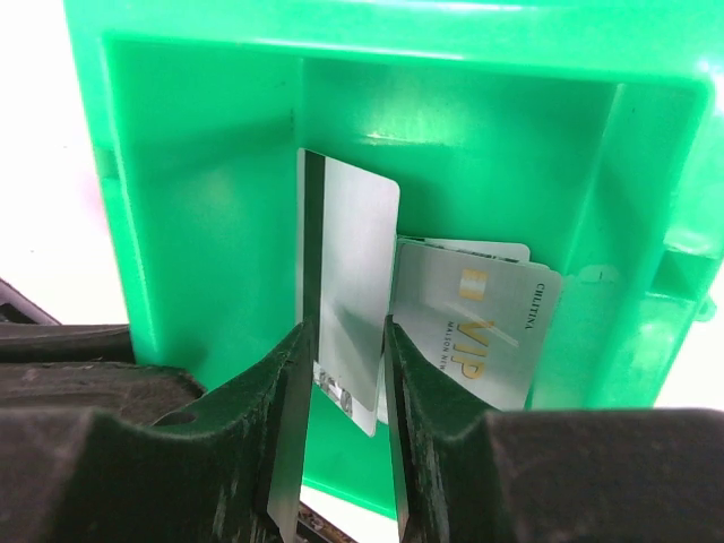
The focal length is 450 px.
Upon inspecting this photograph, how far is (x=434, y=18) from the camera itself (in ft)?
0.204

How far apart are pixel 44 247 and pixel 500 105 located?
0.247 meters

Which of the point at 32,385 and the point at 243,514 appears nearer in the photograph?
the point at 243,514

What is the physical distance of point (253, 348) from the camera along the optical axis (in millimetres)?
158

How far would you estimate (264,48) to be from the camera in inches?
2.91

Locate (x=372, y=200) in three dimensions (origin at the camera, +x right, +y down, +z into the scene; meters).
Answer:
(0.002, -0.022, 0.136)

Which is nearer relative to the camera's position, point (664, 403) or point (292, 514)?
point (292, 514)

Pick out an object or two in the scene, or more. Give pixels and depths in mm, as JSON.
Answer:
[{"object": "grey VIP card", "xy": [475, 334], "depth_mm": 162}, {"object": "green bin", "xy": [204, 204], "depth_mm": 118}]

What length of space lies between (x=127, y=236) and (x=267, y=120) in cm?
5.7

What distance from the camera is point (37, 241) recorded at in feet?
0.799

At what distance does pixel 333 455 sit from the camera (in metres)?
0.175

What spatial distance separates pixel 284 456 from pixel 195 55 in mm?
93

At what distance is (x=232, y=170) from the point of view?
0.413ft

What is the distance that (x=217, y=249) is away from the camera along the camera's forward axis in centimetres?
12.8

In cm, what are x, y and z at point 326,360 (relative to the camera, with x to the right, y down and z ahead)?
(-1.5, 3.4, 17.6)

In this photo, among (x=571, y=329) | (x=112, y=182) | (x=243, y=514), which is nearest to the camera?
(x=243, y=514)

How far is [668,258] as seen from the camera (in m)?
0.068

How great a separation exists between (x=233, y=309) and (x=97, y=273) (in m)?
0.138
